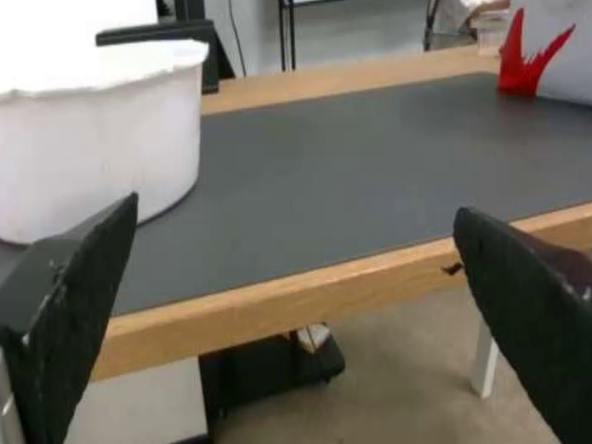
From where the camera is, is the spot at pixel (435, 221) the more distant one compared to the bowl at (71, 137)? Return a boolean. true
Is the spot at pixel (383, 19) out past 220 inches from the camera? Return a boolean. false
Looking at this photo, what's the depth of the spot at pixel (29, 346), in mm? That's 75 millimetres.
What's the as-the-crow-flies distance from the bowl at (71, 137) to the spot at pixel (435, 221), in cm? Looks like 27.5 centimetres.
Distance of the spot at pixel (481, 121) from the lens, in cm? The spot at pixel (481, 121) sits about 53.1 centimetres away.
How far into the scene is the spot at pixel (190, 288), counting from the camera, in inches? Roughly 10.8 inches from the viewpoint.
